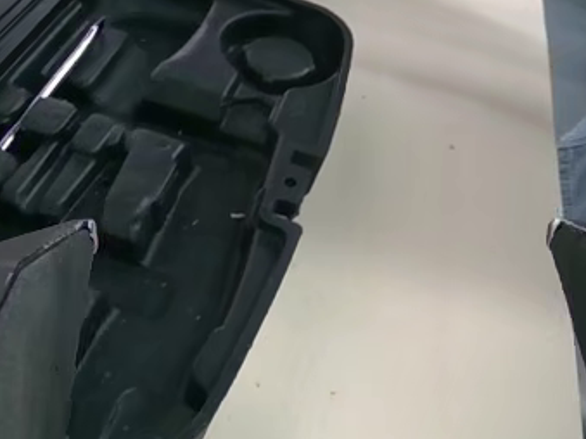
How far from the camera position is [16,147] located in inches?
10.30

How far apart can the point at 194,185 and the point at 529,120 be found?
6.98 inches

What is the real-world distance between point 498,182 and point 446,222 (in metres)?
0.04

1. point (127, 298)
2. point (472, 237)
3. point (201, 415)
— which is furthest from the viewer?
point (472, 237)

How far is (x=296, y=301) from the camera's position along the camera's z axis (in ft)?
0.84

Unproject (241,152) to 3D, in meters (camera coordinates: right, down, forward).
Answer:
(-0.022, -0.029, 0.291)

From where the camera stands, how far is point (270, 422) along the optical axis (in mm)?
225

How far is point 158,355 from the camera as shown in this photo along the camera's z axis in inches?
8.95

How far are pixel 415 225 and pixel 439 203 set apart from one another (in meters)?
0.02

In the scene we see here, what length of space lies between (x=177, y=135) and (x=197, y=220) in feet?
0.15

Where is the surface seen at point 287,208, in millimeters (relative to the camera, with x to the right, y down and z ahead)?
(-2, -4, 253)

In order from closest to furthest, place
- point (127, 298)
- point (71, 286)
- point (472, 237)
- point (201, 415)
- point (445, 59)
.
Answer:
point (71, 286) < point (201, 415) < point (127, 298) < point (472, 237) < point (445, 59)

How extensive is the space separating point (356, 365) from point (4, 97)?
0.17 m

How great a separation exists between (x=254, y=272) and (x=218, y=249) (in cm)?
3.0

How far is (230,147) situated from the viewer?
29.2 cm

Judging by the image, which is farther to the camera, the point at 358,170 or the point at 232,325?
the point at 358,170

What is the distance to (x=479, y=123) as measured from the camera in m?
0.34

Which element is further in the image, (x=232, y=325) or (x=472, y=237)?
(x=472, y=237)

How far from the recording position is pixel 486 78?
362mm

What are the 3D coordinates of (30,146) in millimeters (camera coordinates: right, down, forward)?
(-103, -29, 264)

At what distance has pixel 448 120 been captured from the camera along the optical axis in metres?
0.34

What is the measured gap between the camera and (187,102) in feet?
0.95

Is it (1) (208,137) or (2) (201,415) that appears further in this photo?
(1) (208,137)
